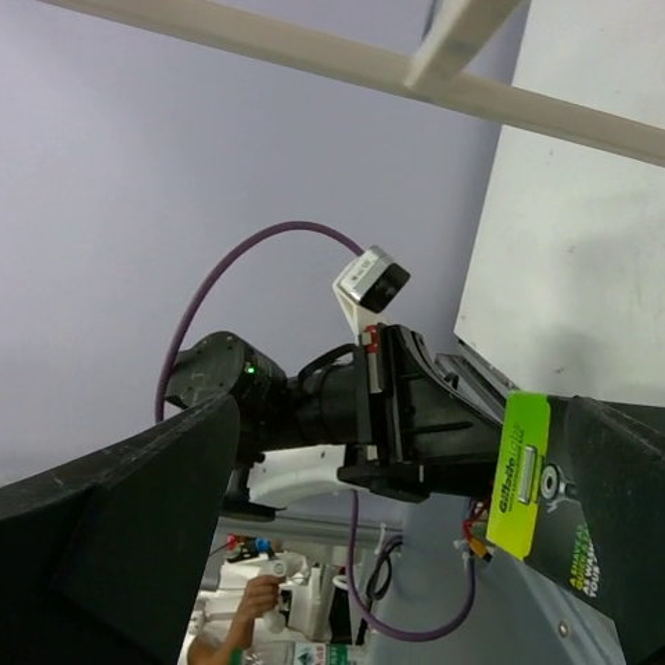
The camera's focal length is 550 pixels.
end effector to the box @ <527, 475> axial (metres) = 0.06
left or right the box @ <527, 475> = right
fingertip plane to the shelf bar @ <543, 108> (metres) = 0.13
the shelf bar @ <543, 108> offset left or right (metres; count right as positive) = 0.06
